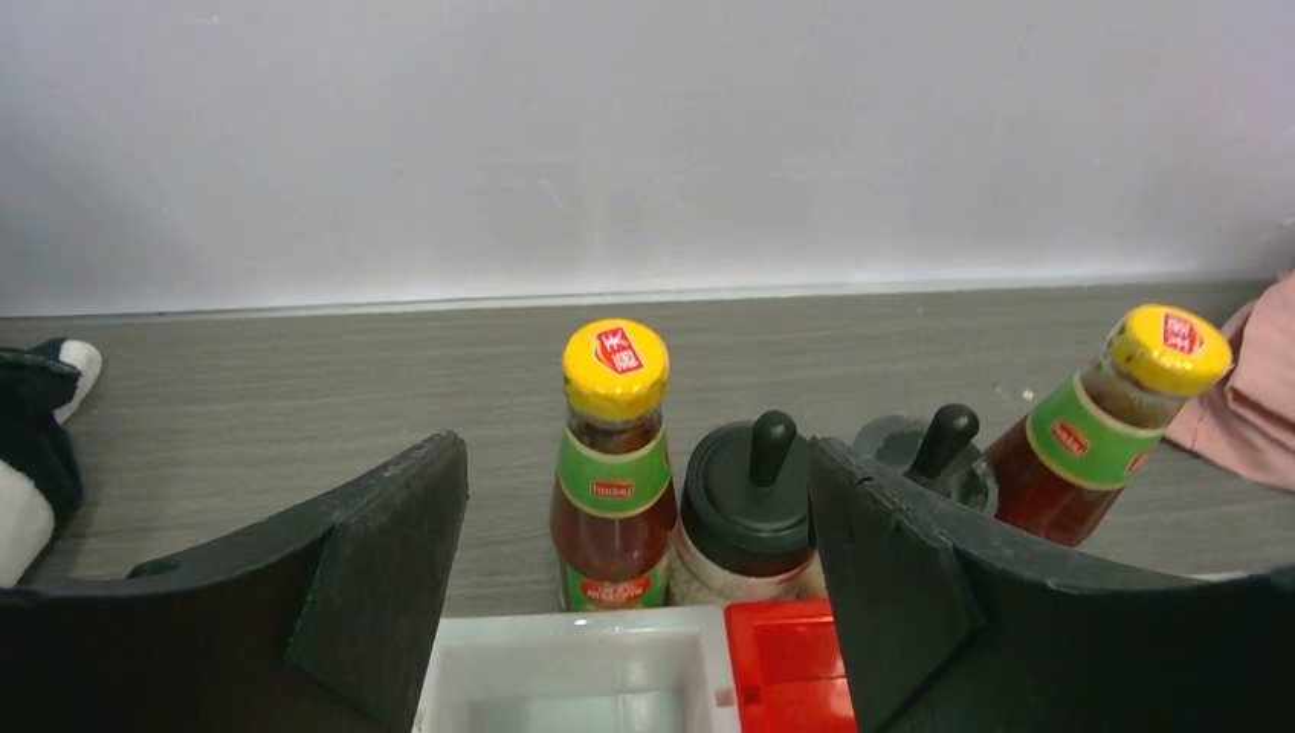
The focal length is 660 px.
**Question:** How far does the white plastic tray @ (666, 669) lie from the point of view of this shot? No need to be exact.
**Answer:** 28 centimeters

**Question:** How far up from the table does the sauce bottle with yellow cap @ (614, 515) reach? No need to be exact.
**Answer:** 19 centimeters

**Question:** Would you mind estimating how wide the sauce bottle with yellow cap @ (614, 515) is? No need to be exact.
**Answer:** 4 centimeters

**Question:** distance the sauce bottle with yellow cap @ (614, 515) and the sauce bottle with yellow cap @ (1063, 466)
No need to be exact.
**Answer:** 17 centimeters

